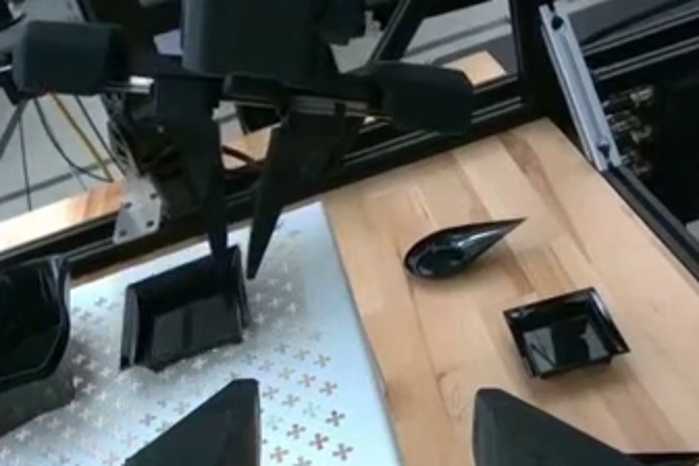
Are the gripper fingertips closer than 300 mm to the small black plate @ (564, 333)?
No.
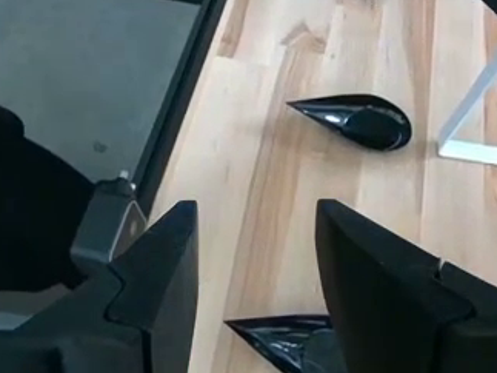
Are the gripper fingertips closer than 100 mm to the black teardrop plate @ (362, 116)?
No.
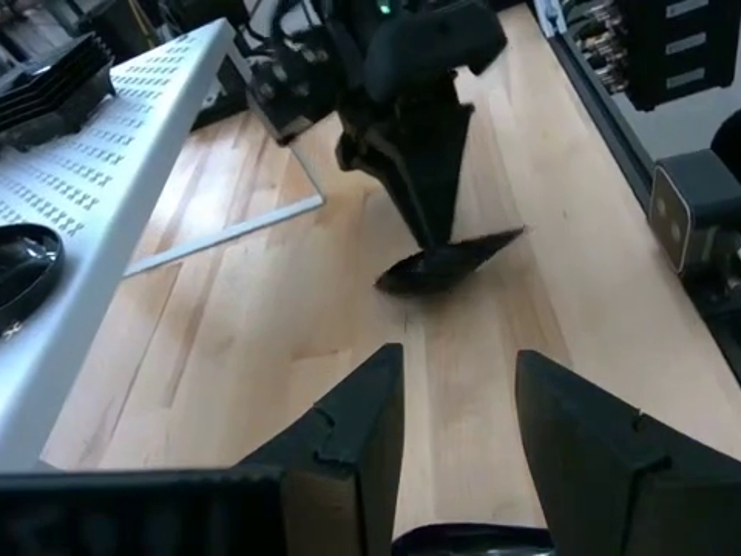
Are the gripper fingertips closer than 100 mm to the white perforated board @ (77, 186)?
No.
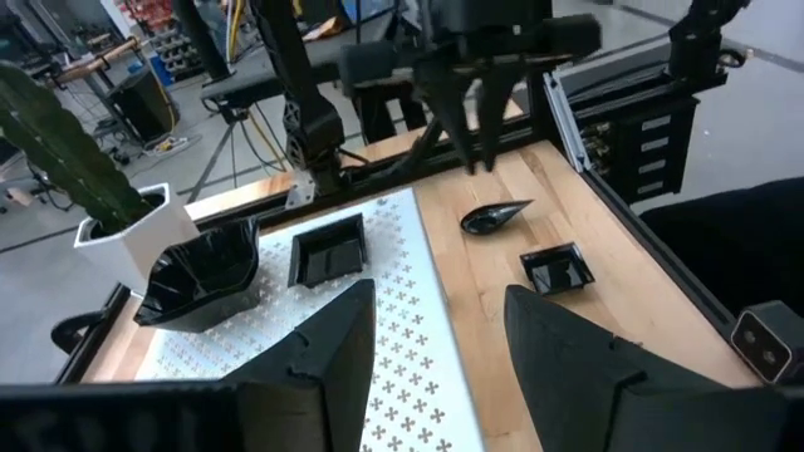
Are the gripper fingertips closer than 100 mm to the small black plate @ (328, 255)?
No.
